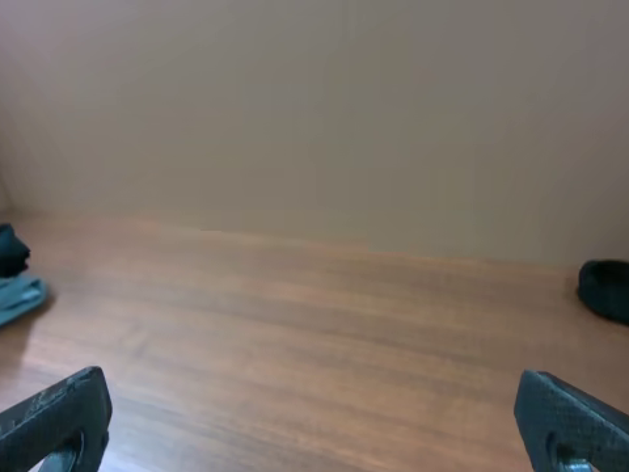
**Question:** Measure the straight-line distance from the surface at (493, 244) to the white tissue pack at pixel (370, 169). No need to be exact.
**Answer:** The camera can't see the white tissue pack from here.

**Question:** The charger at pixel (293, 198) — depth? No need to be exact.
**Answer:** I can't tell, because I don't see any charger.

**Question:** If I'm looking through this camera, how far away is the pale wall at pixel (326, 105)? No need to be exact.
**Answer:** I'd say 61 centimetres.

